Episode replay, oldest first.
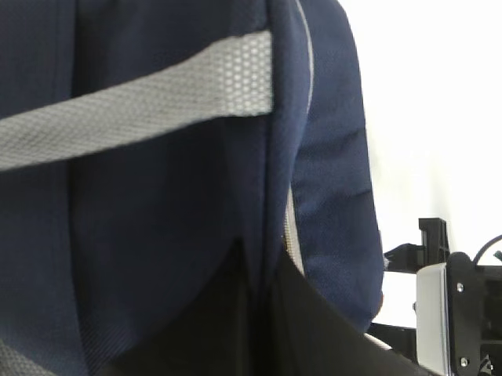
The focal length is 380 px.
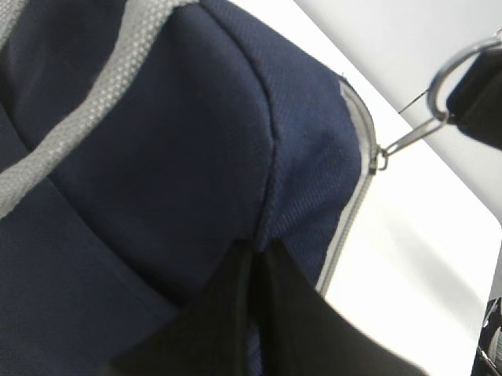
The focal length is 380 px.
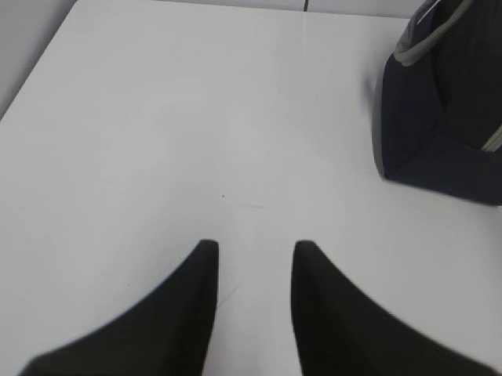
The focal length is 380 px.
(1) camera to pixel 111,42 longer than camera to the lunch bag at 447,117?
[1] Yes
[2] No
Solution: 1
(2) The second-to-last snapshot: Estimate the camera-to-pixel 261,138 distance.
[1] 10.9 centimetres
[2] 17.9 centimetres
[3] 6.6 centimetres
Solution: 1
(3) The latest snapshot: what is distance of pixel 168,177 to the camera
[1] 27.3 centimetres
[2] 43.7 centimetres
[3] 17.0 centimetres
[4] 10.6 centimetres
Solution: 2
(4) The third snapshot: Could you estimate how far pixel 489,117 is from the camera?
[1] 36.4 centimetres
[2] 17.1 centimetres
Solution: 1
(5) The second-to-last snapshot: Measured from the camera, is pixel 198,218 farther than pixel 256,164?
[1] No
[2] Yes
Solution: 2
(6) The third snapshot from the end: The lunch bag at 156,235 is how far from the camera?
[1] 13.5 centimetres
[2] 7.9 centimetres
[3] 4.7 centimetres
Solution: 1
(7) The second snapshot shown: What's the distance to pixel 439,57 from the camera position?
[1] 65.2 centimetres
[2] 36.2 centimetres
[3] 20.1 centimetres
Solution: 1
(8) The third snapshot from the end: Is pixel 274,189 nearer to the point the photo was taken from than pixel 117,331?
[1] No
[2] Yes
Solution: 2
